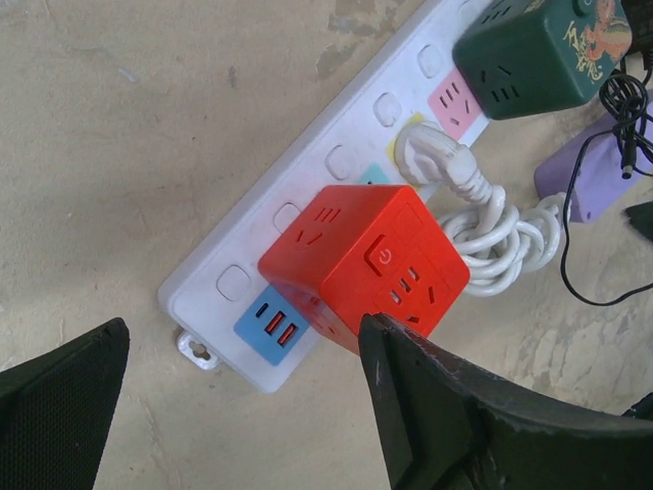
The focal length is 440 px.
From the camera's view, which way should the gripper move to reach the red cube adapter at 362,257: right or left?
A. right B. left
=> A.
A vertical partition drawn in the image halfway between the red cube adapter at 362,257 and the long white pastel-outlet power strip at 248,331 splits the picture in two. Which part holds the long white pastel-outlet power strip at 248,331: right or left?
A. left B. right
=> A.
